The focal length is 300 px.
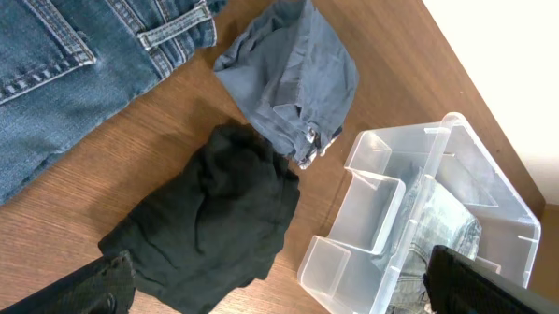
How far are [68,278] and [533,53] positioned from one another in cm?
68.4

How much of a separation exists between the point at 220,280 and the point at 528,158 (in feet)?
2.870

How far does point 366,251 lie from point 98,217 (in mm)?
261

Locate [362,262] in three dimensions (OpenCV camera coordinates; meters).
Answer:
(0.088, 0.112, 0.322)

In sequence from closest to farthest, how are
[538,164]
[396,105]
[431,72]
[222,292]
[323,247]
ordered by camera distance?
[222,292] → [323,247] → [396,105] → [431,72] → [538,164]

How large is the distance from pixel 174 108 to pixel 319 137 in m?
0.164

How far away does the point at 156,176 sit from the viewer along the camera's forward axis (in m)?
0.290

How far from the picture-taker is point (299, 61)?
29.7cm

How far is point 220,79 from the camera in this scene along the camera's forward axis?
1.050 ft

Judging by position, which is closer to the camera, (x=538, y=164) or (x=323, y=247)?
(x=323, y=247)

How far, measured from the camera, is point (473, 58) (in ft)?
1.880

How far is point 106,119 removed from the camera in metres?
0.242

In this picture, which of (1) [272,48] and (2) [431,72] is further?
(2) [431,72]

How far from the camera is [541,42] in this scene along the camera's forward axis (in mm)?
482

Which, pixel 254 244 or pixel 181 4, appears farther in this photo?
pixel 254 244

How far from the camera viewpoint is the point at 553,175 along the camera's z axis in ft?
2.656

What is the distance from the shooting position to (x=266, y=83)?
1.007 ft

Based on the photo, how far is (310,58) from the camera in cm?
30.6

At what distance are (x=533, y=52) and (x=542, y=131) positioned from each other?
0.852 feet

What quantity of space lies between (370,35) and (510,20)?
0.238 metres

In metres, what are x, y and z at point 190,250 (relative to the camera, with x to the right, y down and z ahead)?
(-0.078, 0.082, 0.267)

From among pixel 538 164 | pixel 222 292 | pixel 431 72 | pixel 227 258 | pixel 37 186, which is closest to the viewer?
pixel 37 186

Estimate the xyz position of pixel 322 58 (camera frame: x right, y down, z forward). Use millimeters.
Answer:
(47, -106, 324)
